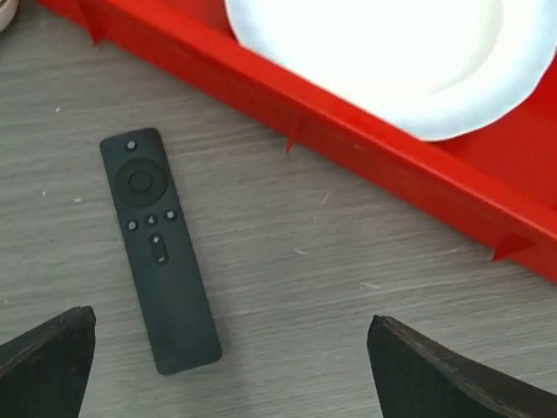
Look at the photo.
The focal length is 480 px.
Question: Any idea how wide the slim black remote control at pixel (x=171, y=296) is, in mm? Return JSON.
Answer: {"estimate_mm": 36}

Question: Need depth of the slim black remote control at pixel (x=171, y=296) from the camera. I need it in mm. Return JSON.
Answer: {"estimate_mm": 279}

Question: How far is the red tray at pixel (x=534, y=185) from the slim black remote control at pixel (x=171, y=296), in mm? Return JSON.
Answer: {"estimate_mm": 242}

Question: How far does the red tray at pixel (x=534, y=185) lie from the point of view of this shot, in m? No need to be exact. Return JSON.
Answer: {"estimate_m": 0.31}

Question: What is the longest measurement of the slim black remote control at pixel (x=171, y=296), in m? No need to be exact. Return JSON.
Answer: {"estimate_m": 0.15}

